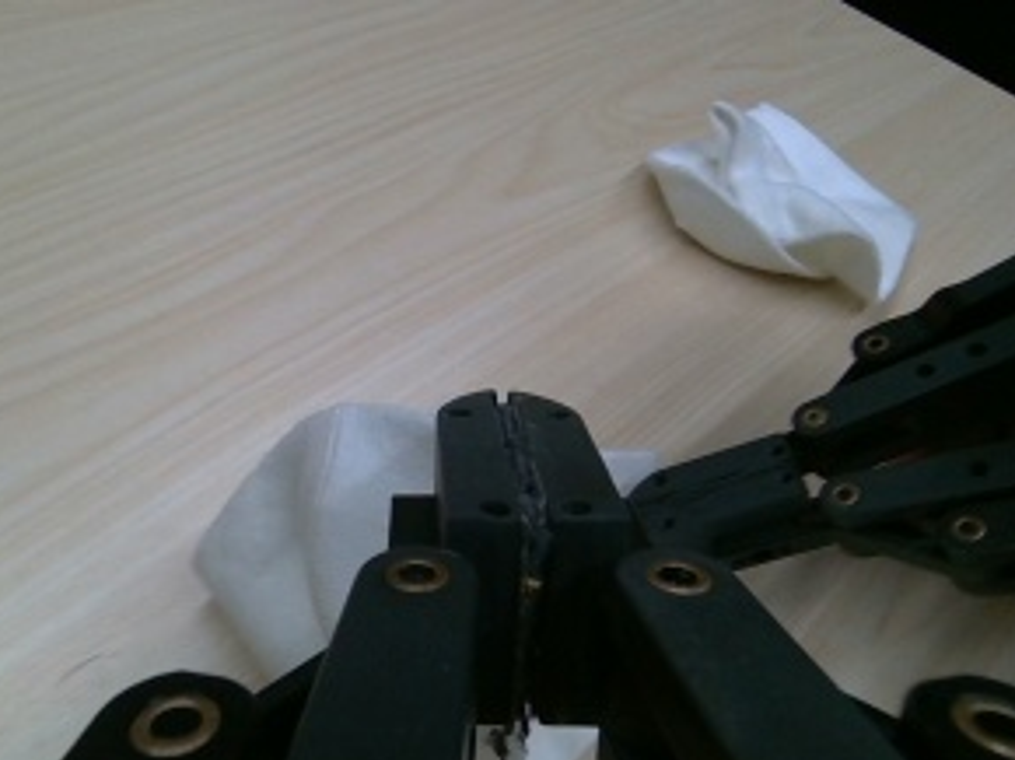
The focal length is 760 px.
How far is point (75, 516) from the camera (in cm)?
17.7
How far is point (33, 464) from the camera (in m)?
0.183
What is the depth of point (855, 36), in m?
0.405
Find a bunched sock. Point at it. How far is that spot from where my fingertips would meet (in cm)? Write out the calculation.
Where the fingertips would meet: at (502, 471), depth ≈ 11.4 cm
Bunched sock: at (778, 194), depth ≈ 26.4 cm
Ahead = object depth - fingertip depth = 26.4 - 11.4 = 15.0 cm
Right of the fingertips ≈ 10.9 cm
Down from the fingertips ≈ -8.7 cm
Total distance = sqrt(ahead^2 + right^2 + down^2) = sqrt(15.0^2 + 10.9^2 + (-8.7)^2) = 20.5 cm
